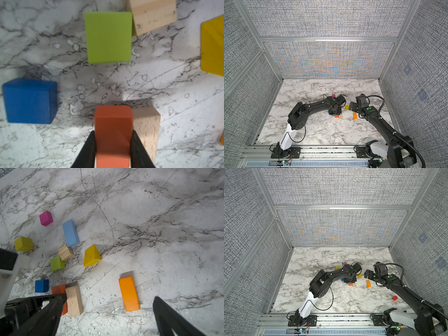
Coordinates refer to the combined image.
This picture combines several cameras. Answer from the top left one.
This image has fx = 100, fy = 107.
[request] Is the tool tip closer to the tan brick near <146, 123> or the green cube near <108, 36>?
[reply] the tan brick
[request] With 4 cm more along my pointing direction, would I still be short of the tan cube near <151, 6>? Return a boolean.
[reply] false
[request] What is the up/down distance the TCP must travel in the tool frame to align with the tan cube near <151, 6>? Measure in cm.
[reply] 9.6 cm up
[request] Report fingertip-to-blue cube near <29, 101> range. Measure in cm.
[reply] about 7.0 cm
[request] The tan cube near <151, 6>, left of the hand or right of it?
[reply] right
